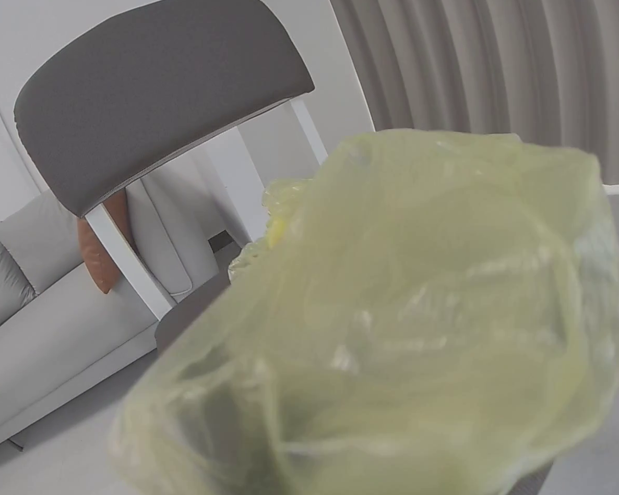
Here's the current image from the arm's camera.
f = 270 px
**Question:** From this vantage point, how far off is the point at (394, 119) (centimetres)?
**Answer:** 168.7 cm

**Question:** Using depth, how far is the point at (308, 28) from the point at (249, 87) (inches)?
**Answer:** 63.8 in

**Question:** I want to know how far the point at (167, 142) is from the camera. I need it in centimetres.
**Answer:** 29.2 cm

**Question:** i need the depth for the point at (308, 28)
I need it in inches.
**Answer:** 56.9 in

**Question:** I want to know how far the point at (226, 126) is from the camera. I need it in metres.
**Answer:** 0.337 m

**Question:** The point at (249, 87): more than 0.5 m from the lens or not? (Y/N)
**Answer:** N

